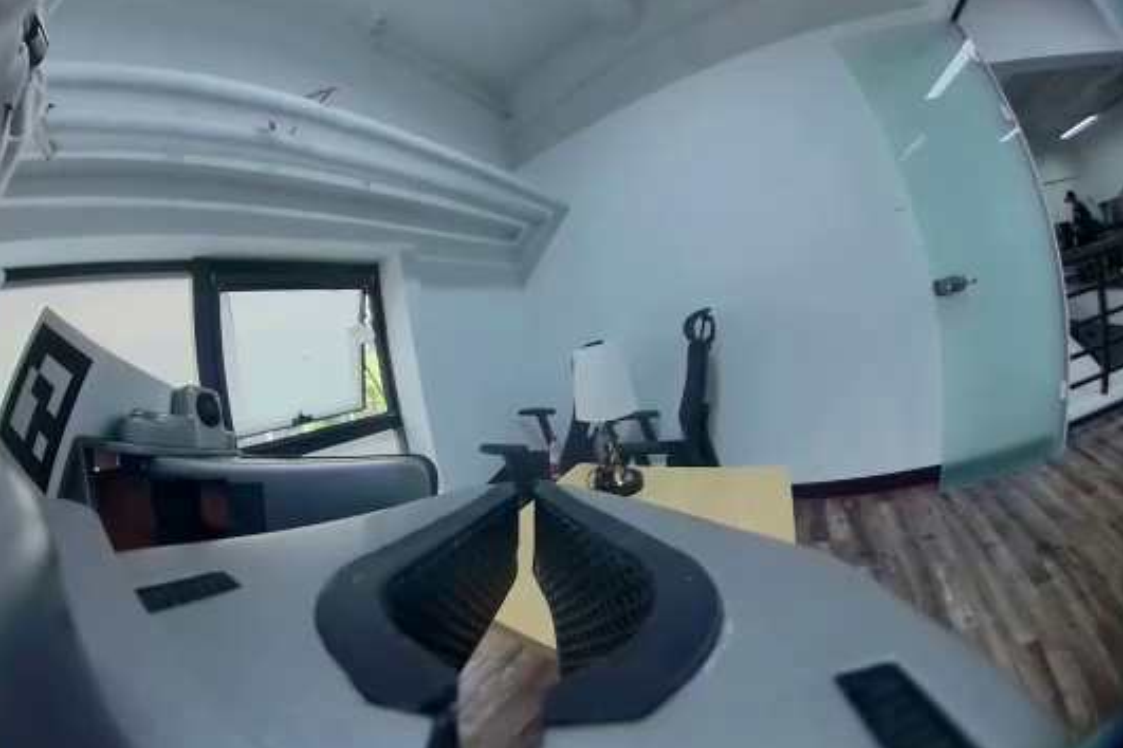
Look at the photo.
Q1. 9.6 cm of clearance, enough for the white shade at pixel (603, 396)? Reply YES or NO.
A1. NO

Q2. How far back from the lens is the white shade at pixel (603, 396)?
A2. 738 mm, roughly.

